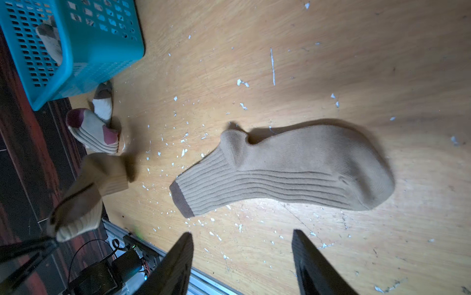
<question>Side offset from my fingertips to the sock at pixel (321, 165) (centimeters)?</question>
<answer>right 7.9</answer>
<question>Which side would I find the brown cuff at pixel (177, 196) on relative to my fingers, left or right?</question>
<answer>left</answer>
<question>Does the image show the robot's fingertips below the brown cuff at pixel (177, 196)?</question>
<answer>yes</answer>
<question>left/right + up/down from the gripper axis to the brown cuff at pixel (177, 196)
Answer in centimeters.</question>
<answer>left 11.3, down 12.5</answer>
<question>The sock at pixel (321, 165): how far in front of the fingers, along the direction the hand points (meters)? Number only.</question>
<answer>0.072</answer>
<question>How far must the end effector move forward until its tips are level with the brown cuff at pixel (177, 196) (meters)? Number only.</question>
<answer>0.171</answer>
